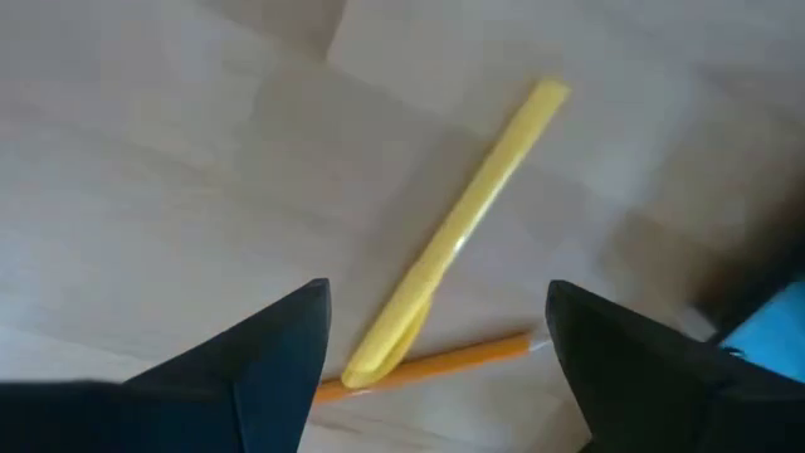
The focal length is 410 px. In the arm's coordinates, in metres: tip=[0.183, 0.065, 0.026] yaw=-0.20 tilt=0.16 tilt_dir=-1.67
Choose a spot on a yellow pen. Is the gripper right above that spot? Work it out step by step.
Yellow pen: at (458, 227)
Where the gripper would land: (431, 219)
Error right in the picture ≈ 0.009 m
Error up in the picture ≈ -0.001 m
Picture right, in the arm's axes = (cos(yaw), sin(yaw)) = (cos(-0.20), sin(-0.20)) = (0.980, -0.199)
Picture up, in the arm's axes = (-sin(yaw), cos(yaw)) = (0.199, 0.980)
Move = error right × picture right + error up × picture up = 0.009 × (0.980, -0.199) + (-0.001) × (0.199, 0.980) = (0.009, -0.003) m
New position = tip + move = (0.183, 0.065) + (0.009, -0.003) = (0.192, 0.062) m
Distance to move = √(0.009² + (-0.003)²) = 0.009 m
Lined up (within 0.02 m)? 0.009 < 0.02, so yes
